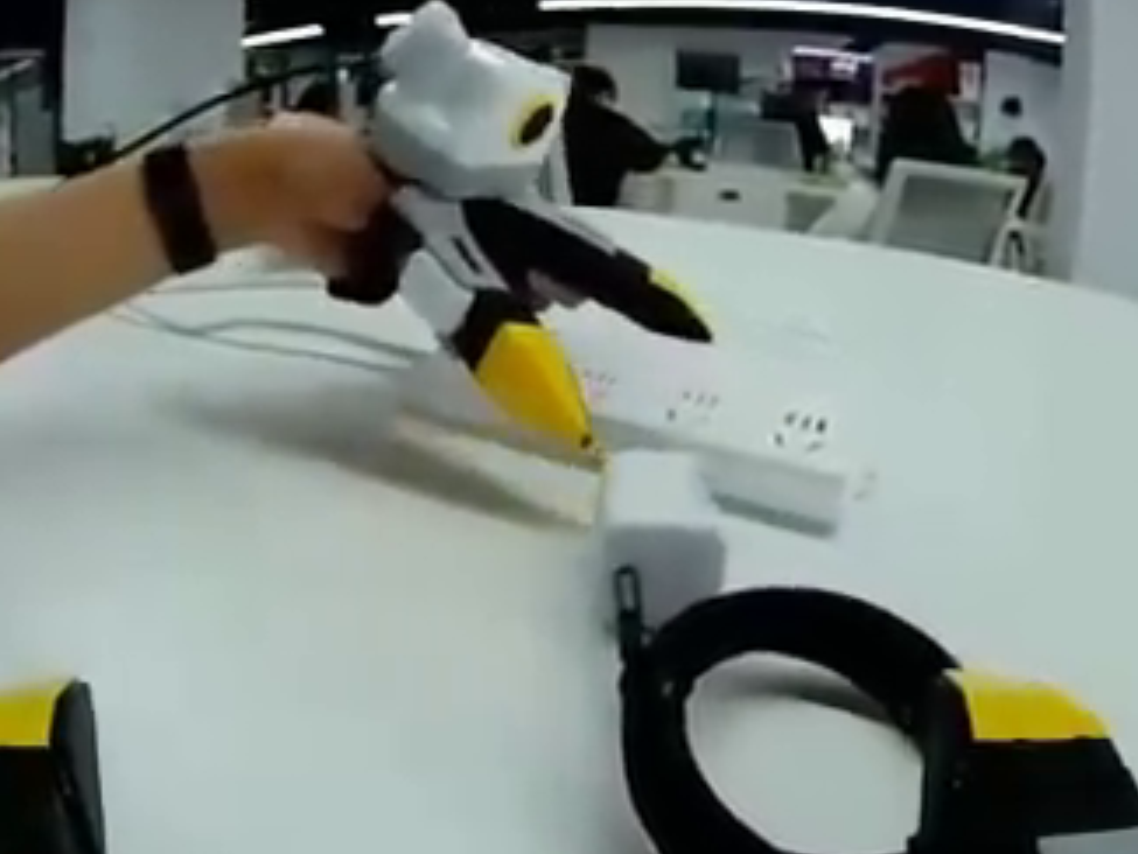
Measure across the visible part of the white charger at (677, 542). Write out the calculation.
True size: about 3.3 cm
Opposite edges: (600, 542), (723, 542)
Apparent size = 723 - 600 = 123 px
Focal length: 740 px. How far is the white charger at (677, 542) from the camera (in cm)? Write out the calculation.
Distance = focal length * true size / apparent size = 740 * 3.3 / 123 = 19.9 cm
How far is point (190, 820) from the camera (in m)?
0.139
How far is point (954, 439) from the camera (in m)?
0.352
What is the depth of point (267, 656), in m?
0.199
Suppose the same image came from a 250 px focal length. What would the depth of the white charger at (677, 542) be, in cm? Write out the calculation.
Distance = focal length * true size / apparent size = 250 * 3.3 / 123 = 6.7 cm
